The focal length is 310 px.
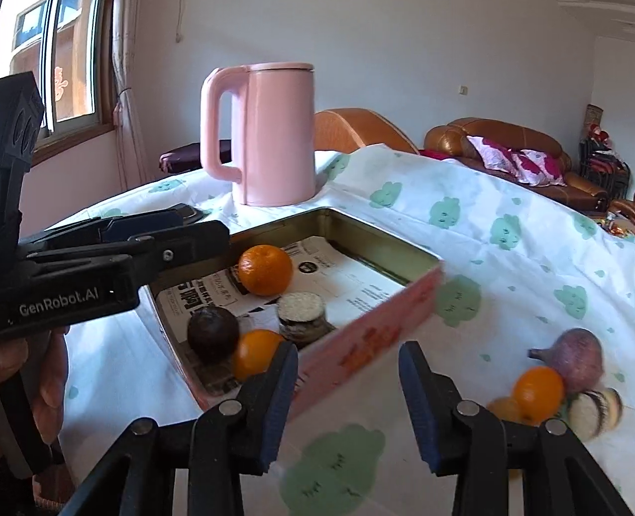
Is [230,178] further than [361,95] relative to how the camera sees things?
No

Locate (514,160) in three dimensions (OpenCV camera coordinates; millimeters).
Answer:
(1675, -872, 2148)

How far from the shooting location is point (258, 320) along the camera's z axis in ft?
0.768

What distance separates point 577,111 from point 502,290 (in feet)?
14.889

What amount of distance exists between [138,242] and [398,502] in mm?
172

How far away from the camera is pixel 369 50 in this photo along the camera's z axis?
207.1cm

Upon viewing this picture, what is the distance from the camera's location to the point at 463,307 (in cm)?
24.2

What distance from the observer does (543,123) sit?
2655 millimetres

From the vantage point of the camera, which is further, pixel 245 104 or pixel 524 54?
pixel 524 54

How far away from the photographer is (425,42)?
6.857 feet

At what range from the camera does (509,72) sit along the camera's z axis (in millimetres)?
2318

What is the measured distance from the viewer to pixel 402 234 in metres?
0.364

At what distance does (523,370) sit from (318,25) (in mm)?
2572

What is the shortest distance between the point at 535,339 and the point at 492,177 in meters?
0.286

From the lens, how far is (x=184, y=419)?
0.154 meters

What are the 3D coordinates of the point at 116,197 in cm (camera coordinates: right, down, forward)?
(-34.0, -10.4, 42.7)

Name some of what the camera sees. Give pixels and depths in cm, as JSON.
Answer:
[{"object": "purple fruit", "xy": [574, 360], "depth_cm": 13.6}, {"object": "pink-sided metal tin", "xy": [382, 320], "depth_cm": 18.3}, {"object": "tall pink kettle", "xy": [267, 131], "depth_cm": 40.1}, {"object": "dark wrinkled fruit", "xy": [211, 333], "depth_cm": 19.0}]

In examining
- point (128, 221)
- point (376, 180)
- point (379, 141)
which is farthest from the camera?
point (379, 141)
